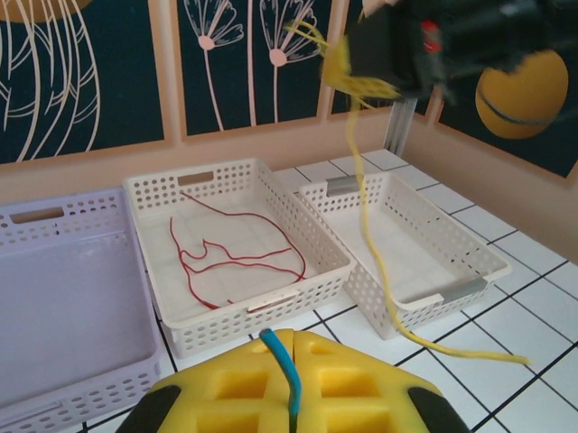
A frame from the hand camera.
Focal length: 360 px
I'd like the distance from the camera to the point at x=385, y=336. Report lengths in metres. A rough figure will do. Answer in JSON.
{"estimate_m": 0.48}
How much is the distance from the point at x=228, y=280 to the point at x=112, y=312 in metres? A rough figure will do. Answer in JSON.
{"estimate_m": 0.16}
In the actual world, the point at x=385, y=336 is how far from the point at x=277, y=25 in metres? A rough figure will do. Answer in JSON.
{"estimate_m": 0.57}
does the point at x=211, y=137 sit further than 2 meters away from the lens
Answer in JSON.
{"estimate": false}
Which object has the greater depth, the point at x=277, y=25 or the point at x=112, y=312? Answer in JSON.
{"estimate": "point at x=277, y=25"}
Say the depth of the point at x=197, y=280. Report lengths in metres. A rough figure will do. Answer in JSON.
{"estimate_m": 0.53}
How far back from the lens is the point at x=217, y=259 in metres? A rough figure will do. Answer in JSON.
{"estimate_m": 0.57}
